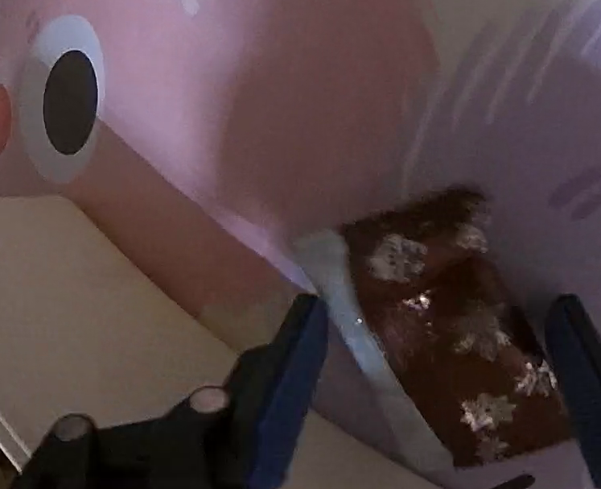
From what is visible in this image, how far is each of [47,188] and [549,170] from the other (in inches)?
7.46

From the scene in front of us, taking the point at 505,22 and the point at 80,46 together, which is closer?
the point at 505,22

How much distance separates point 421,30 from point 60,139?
148 mm

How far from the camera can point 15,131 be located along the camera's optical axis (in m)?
0.199

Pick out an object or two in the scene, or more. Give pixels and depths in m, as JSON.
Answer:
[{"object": "white bin", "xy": [55, 315], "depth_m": 0.125}, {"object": "brown snowflake-printed snack packet", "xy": [458, 331], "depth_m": 0.115}]

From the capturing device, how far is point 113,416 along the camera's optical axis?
108mm

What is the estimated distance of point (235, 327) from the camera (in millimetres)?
157

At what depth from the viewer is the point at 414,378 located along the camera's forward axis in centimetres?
12.2

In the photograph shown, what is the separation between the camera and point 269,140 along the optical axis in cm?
13.6

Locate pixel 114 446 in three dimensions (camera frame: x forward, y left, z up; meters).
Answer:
(0.082, 0.036, -0.037)

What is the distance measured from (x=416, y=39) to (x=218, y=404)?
9.4cm

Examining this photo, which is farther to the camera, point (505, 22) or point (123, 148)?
point (123, 148)

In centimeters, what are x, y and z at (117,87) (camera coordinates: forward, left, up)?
(16.0, 6.7, 5.1)

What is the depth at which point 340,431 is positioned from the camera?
0.477 feet

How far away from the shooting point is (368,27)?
116 millimetres

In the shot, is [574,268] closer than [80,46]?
Yes

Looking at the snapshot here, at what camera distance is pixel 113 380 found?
11.8 cm

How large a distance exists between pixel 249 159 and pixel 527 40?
0.082 m
